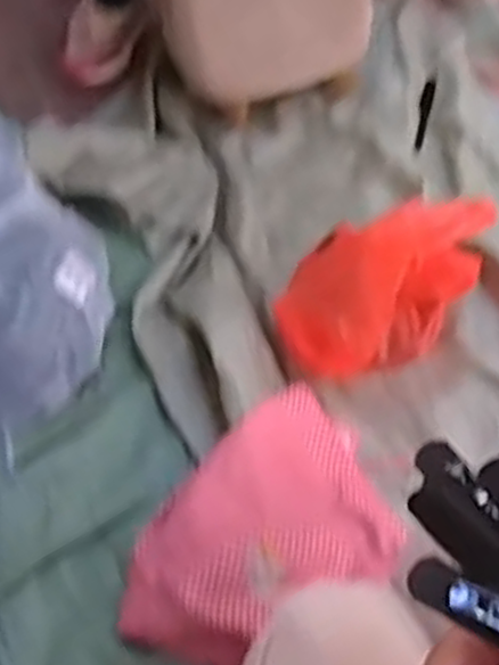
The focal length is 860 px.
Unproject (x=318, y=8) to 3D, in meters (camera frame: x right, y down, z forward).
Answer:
(0.082, -0.373, 1.021)

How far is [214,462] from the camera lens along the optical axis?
832 millimetres

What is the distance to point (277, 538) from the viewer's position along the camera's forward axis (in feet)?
2.61

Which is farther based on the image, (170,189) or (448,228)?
(170,189)

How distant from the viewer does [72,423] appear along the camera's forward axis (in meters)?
0.97

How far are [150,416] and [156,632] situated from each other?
251 millimetres

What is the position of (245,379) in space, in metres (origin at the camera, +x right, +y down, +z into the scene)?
(-0.003, 0.050, 0.891)

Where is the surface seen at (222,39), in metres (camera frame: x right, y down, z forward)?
(-0.028, -0.340, 1.039)

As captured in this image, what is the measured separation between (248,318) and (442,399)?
0.750ft

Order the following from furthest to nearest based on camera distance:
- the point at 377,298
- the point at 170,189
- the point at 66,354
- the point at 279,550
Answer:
the point at 170,189 → the point at 66,354 → the point at 377,298 → the point at 279,550

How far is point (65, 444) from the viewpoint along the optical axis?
944mm

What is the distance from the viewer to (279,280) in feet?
3.33

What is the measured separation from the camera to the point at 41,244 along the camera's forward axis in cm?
96.0

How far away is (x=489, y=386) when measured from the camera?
0.90 metres

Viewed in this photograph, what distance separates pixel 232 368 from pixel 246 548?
0.19 metres

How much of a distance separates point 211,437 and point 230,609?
0.680 ft

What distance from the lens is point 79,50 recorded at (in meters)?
1.24

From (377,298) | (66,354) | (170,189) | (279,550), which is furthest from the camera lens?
(170,189)

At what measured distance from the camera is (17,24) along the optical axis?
137.5cm

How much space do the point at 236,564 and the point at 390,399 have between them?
259 millimetres

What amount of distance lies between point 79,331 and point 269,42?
1.338ft

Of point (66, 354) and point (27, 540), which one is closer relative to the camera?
point (27, 540)

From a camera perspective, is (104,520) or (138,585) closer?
(138,585)
